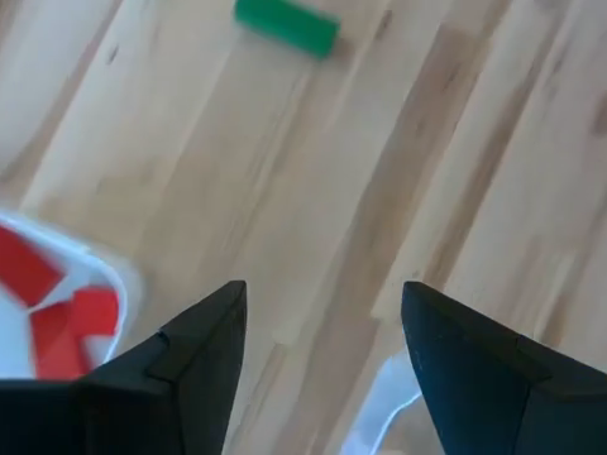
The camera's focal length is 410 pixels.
> What's the approach-axis offset to the small green wooden block at 297,23 from the fingertips?
A: 9.2 in
B: 4.3 in
C: 2.0 in
A: 9.2 in
> Distance and direction, both horizontal and vertical, from the gripper's aim to the small green wooden block at 297,23?
A: left by 0.3 in, up by 3.8 in
B: left by 0.3 in, down by 3.8 in
A: left by 0.3 in, up by 3.8 in
